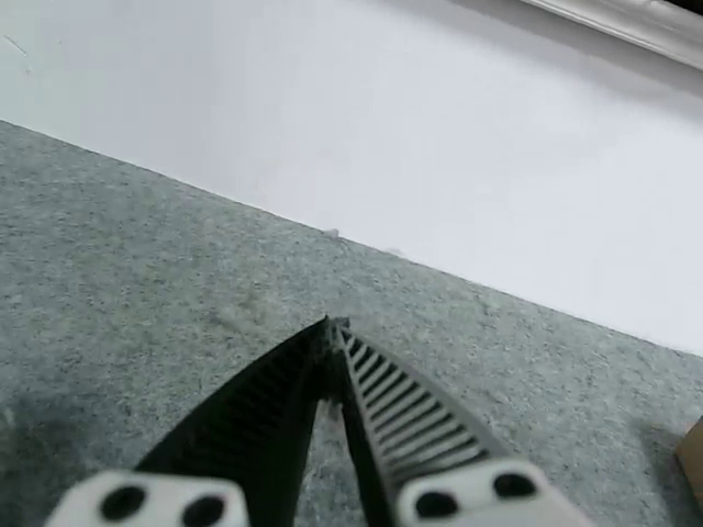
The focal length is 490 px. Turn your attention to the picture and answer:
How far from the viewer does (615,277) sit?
1.564 ft

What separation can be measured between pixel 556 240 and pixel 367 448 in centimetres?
42.3

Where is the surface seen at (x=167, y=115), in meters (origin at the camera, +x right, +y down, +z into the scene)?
(-0.162, -0.132, 0.440)

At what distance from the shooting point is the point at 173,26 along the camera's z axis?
0.406m

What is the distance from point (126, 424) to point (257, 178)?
27.0cm

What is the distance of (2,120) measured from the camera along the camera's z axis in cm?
45.5

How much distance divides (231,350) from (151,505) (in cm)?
23.9

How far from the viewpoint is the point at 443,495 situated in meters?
0.074

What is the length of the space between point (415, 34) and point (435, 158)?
0.102 metres

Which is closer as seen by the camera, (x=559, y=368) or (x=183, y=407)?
(x=183, y=407)

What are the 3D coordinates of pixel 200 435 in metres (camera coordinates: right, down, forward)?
(-0.027, 0.031, 0.090)

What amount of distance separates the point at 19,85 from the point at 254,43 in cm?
21.9

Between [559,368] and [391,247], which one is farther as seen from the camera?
[391,247]

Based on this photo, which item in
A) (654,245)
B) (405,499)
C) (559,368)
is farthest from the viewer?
(654,245)

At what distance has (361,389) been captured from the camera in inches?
4.11

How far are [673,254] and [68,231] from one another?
51.1 cm

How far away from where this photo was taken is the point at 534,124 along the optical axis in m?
0.417

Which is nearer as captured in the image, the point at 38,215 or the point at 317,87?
the point at 38,215

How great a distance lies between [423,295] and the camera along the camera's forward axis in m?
0.435

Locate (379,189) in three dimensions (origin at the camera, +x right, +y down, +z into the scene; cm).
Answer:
(2.6, -7.0, 45.5)

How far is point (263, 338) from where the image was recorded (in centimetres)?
32.3

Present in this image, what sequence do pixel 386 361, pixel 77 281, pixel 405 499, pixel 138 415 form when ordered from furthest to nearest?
1. pixel 77 281
2. pixel 138 415
3. pixel 386 361
4. pixel 405 499

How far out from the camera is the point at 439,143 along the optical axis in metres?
0.431
